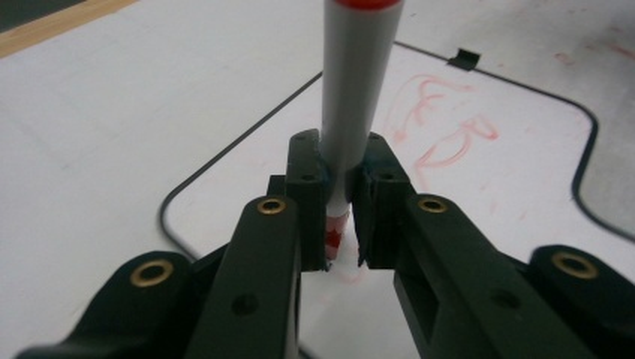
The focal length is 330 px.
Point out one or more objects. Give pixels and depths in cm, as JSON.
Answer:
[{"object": "paddle-shaped whiteboard", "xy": [526, 171], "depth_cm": 16.5}, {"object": "red scribble", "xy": [459, 153], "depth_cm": 17.4}]

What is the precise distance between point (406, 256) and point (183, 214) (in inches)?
4.55

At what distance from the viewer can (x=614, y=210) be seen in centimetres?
15.3

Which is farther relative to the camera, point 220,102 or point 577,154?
point 220,102

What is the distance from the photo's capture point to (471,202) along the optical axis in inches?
6.08

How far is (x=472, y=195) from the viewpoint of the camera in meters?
0.157

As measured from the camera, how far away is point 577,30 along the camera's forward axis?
0.251 metres

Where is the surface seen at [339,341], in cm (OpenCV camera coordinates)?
(0.9, 6.0, 11.9)

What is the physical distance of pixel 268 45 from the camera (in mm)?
252

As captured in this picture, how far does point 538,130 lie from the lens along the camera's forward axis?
0.183 metres

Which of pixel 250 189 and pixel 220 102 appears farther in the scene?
pixel 220 102

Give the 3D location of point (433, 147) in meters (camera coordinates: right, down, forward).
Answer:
(0.064, -0.017, 0.177)

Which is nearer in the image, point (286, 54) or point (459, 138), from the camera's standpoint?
point (459, 138)

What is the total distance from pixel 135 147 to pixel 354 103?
163mm

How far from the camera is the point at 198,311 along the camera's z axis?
0.065m

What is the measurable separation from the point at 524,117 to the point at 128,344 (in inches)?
8.51

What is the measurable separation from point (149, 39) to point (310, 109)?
0.164 metres

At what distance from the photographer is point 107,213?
16.1 centimetres
